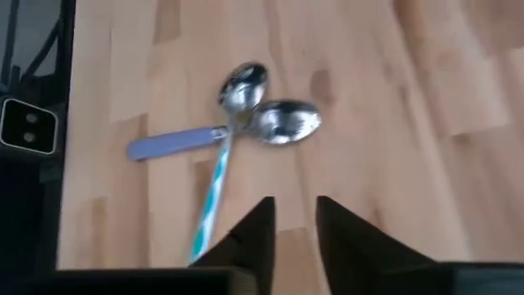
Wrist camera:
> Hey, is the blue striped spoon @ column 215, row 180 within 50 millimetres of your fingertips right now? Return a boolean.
false
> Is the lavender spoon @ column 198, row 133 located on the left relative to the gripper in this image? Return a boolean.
true
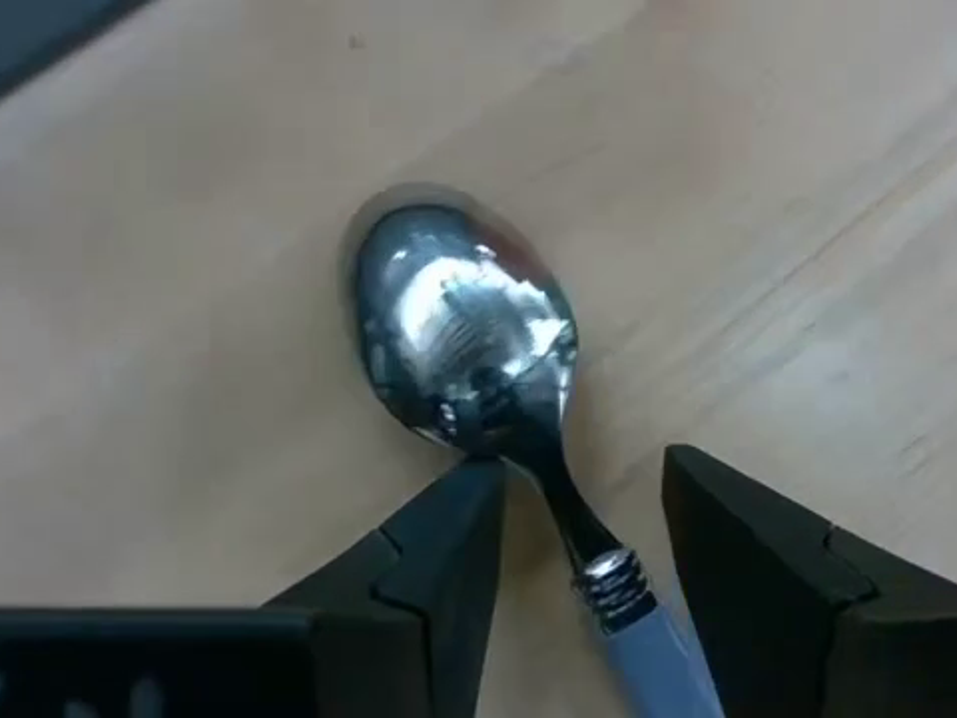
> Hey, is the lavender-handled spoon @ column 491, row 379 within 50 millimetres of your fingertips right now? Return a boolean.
true
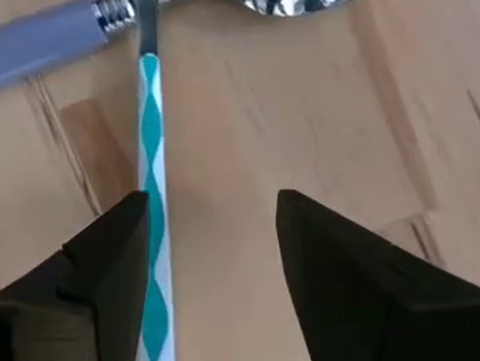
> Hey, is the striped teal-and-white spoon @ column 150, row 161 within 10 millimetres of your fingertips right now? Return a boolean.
false
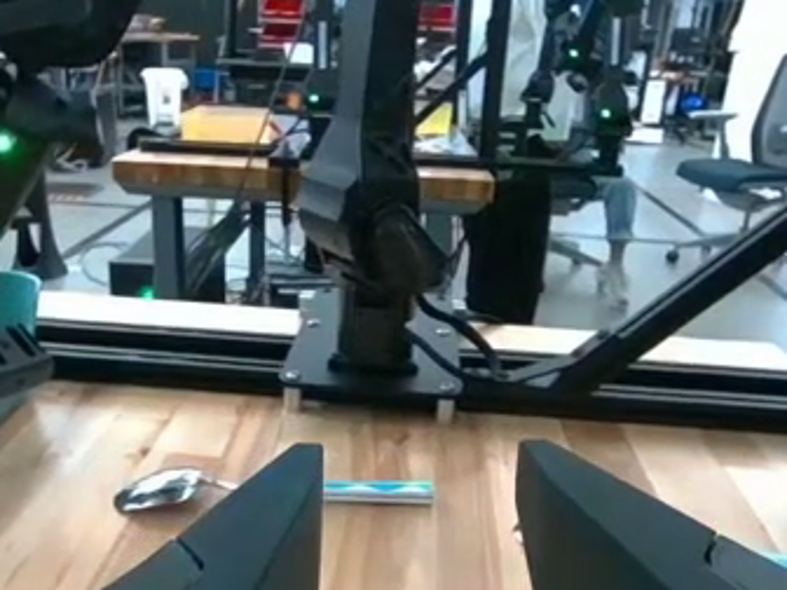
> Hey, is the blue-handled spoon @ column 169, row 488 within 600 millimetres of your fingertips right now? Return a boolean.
true
